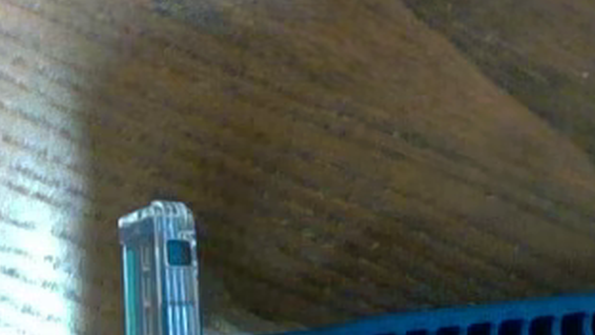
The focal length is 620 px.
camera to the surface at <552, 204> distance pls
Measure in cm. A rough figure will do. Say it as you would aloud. nine centimetres
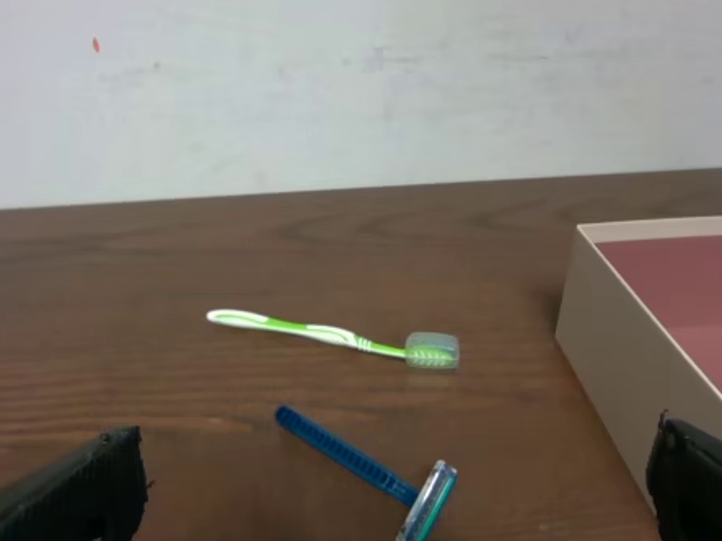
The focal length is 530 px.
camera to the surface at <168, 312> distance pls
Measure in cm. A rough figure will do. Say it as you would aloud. forty-two centimetres
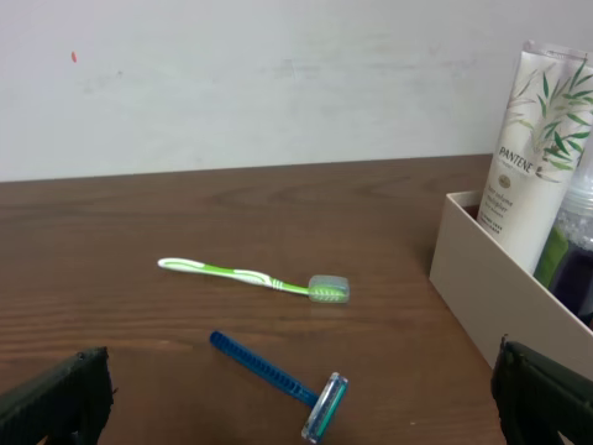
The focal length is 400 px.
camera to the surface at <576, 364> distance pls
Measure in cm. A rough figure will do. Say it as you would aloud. twenty-one centimetres
